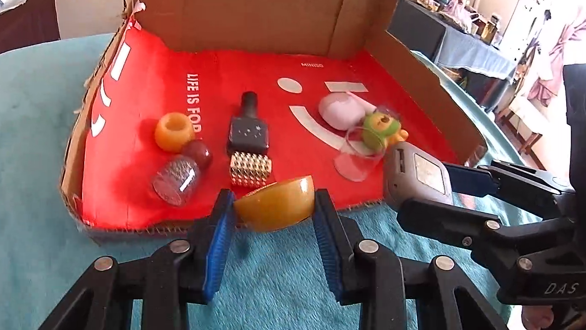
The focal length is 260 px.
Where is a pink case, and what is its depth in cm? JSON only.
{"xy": [341, 112], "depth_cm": 26.5}
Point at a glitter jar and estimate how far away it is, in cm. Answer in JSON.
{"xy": [176, 184], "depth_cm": 16.6}
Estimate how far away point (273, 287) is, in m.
0.151
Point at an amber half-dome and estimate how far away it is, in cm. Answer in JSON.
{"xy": [277, 206], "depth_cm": 10.2}
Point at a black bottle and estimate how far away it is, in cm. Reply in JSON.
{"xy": [248, 131], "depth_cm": 21.7}
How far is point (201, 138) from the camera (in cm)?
23.0
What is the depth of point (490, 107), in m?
1.594
